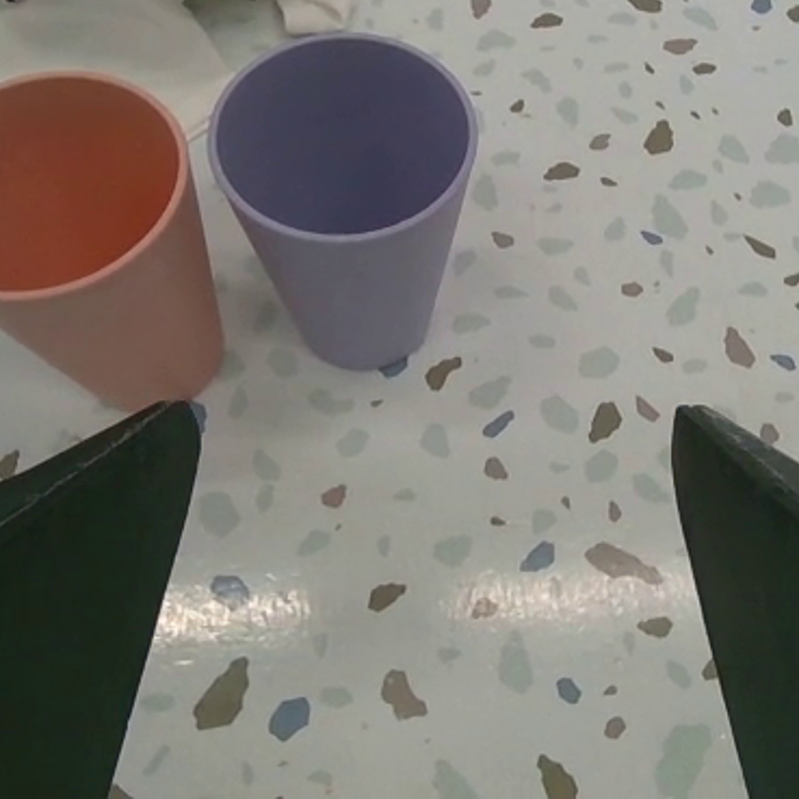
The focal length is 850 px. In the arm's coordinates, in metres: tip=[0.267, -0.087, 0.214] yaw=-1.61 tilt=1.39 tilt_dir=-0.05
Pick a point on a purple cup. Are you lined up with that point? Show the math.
Purple cup: at (343, 137)
Spot straight below the gripper: (431, 625)
Error right in the picture ≈ -0.038 m
Error up in the picture ≈ 0.163 m
Picture right, in the arm's axes = (cos(yaw), sin(yaw)) = (cos(-1.61), sin(-1.61)) = (-0.039, -0.999)
Picture up, in the arm's axes = (-sin(yaw), cos(yaw)) = (0.999, -0.039)
Move = error right × picture right + error up × picture up = -0.038 × (-0.039, -0.999) + 0.163 × (0.999, -0.039) = (0.164, 0.032) m
Target = tip + move = (0.267, -0.087) + (0.164, 0.032) = (0.431, -0.055) m
Distance to move = √(0.164² + 0.032²) = 0.167 m
Lined up (within 0.02 m)? 0.167 ≥ 0.02, so no
